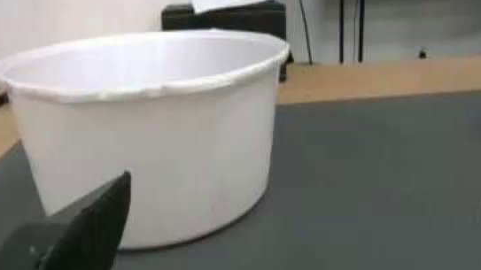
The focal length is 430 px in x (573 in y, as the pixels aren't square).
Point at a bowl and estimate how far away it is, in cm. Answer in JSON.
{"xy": [144, 123], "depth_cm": 26.7}
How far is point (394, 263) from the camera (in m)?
0.288
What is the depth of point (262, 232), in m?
0.327
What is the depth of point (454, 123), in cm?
50.8
